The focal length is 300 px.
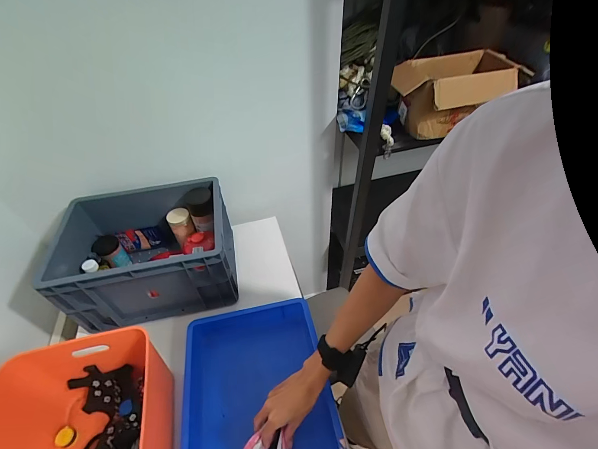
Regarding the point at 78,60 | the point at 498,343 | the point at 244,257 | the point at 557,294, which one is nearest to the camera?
the point at 557,294

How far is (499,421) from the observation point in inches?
11.63

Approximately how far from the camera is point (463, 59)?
2.784 feet

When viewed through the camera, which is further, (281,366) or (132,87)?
(281,366)

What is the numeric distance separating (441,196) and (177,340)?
0.695m

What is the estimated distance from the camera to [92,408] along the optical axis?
649mm

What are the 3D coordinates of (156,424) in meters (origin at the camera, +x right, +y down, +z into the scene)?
(-0.261, 0.365, 0.549)

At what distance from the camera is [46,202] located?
829mm

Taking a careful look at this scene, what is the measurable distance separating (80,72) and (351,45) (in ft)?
2.329

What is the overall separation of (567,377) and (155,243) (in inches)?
37.78

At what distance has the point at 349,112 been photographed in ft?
2.934

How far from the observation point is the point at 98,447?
0.588 metres

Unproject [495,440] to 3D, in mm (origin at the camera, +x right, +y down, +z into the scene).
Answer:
(206, 226, 315)

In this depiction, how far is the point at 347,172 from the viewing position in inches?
56.01

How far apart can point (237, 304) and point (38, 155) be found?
604 millimetres

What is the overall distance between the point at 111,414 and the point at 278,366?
0.369 meters

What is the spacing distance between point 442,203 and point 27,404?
79.7cm

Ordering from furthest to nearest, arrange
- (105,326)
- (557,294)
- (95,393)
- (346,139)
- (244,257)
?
(346,139) > (244,257) > (105,326) > (95,393) > (557,294)

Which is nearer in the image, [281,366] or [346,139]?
[281,366]

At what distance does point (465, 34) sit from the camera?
1022mm

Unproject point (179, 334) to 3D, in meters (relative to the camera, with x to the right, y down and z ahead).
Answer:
(-0.301, 0.277, 0.756)

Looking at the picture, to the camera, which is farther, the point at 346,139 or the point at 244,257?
the point at 346,139

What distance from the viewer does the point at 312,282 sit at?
4.838 feet
